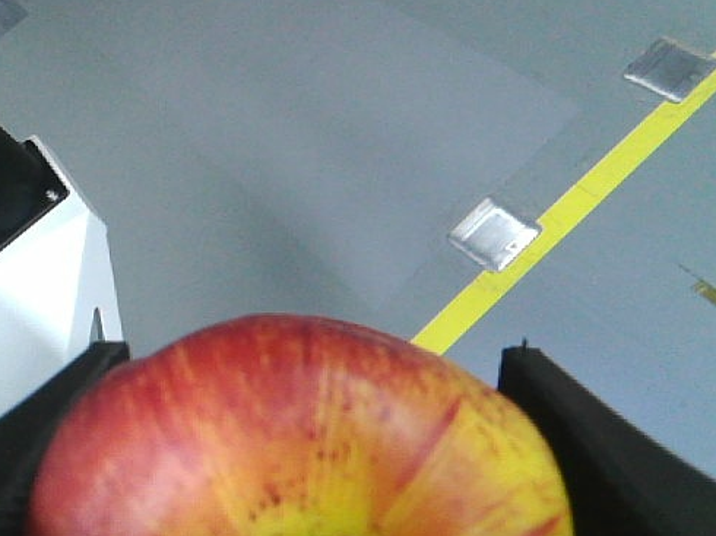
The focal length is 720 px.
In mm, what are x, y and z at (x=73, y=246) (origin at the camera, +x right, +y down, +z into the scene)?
(-159, -12, 400)

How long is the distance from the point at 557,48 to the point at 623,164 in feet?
1.022

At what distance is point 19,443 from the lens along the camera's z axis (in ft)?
0.288

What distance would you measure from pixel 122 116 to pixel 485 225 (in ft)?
3.112

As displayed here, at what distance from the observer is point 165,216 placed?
1488 millimetres

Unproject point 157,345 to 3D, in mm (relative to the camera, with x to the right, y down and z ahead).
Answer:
(-368, 142, 1324)

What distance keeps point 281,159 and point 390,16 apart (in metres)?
0.438

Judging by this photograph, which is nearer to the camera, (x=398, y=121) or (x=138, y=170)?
(x=398, y=121)

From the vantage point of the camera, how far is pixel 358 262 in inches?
50.94

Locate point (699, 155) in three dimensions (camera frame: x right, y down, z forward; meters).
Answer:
(0.562, -0.188, 1.225)

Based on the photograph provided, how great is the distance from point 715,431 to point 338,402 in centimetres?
105.7

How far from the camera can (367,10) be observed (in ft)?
5.383

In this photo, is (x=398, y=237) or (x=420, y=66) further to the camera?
(x=420, y=66)

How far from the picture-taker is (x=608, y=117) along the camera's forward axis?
130.8 cm

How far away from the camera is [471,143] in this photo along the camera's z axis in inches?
53.58

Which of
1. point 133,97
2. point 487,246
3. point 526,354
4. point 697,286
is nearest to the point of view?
point 526,354

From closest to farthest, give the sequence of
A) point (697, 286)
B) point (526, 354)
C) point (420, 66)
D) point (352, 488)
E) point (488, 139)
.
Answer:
point (352, 488) < point (526, 354) < point (697, 286) < point (488, 139) < point (420, 66)

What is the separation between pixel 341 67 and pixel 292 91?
0.387ft

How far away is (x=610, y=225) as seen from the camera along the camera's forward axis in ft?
3.944

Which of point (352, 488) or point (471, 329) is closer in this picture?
point (352, 488)

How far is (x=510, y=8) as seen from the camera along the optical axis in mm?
1514

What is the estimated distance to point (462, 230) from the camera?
1.270 meters

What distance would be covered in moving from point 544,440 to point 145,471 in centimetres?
5.2
